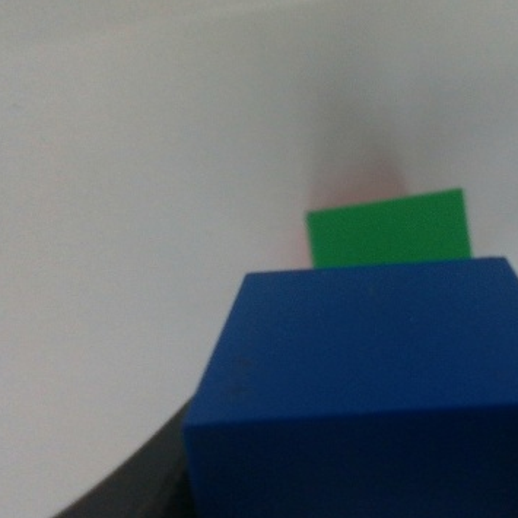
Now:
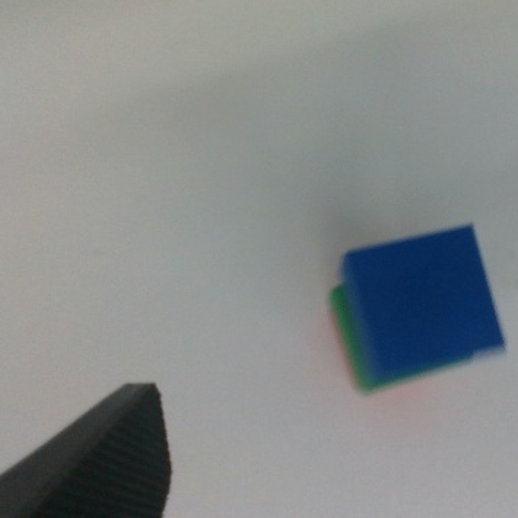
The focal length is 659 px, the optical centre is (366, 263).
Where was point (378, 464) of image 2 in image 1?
hidden
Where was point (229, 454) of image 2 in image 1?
[144, 382]
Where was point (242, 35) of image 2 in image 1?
out of view
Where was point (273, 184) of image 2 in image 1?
[242, 37]
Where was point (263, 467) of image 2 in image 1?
hidden
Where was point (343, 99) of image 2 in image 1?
out of view
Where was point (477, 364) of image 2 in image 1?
hidden
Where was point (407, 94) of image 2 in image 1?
out of view
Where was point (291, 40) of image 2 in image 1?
out of view
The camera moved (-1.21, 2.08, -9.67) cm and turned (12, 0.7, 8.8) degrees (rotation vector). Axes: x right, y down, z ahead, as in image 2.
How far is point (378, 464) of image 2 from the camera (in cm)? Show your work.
In image 1: hidden, so can't triangulate
Estimated depth ≈ 38.0 cm
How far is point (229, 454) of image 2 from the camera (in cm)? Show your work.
In image 1: (144, 382)
Lens distortion: small
With the camera's turn undone = (144, 382) rotated by (-12, -0.7, -8.8) degrees = (153, 570)
Disparity in y = 570 − 454 = 116 px
Pixels from centre = 570 − 263 = 307 px
Depth = (focal length × move down − pixels from centre × move ahead) ÷ disparity = (659 × 2.08 − 307 × (-9.67)) ÷ 116 = (1370.72 − (-2968.69)) ÷ 116 = 4339.41 ÷ 116 = 37.4 cm
